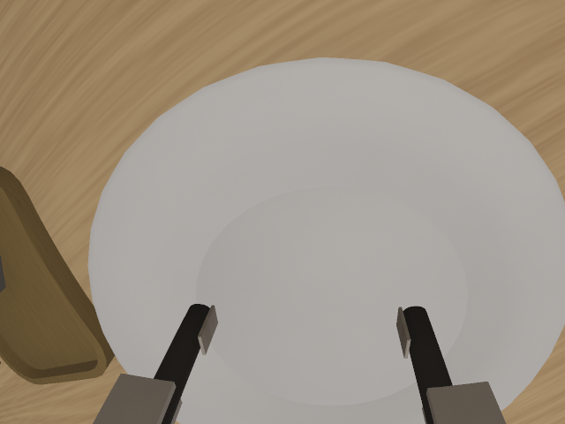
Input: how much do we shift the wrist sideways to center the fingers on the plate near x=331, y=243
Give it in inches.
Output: 0.4 inches right, roughly.
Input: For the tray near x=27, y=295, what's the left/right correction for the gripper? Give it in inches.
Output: About 7.3 inches left, I think.
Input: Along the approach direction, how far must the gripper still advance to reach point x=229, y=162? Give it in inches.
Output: Approximately 0.3 inches.
